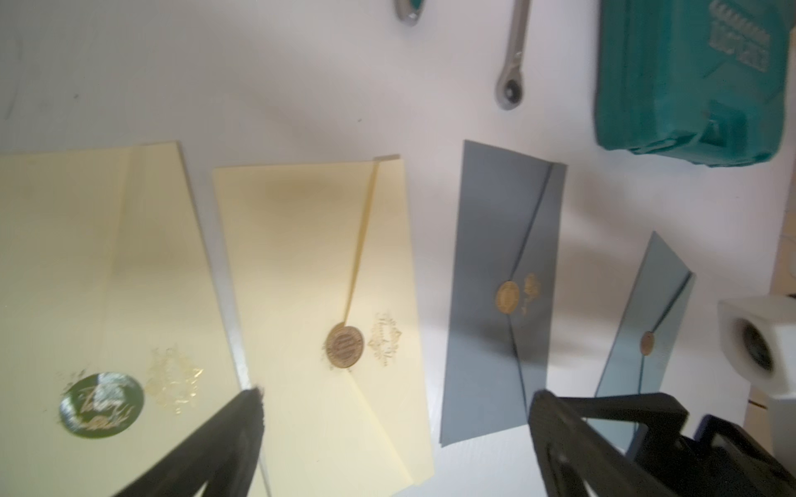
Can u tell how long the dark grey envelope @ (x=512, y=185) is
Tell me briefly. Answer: close to 8.7 inches
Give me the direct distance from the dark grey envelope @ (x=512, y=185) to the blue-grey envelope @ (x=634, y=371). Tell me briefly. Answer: Roughly 10.4 inches in a straight line.
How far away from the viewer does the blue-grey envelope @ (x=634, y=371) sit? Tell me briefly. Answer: The camera is 12.3 inches from the blue-grey envelope @ (x=634, y=371).
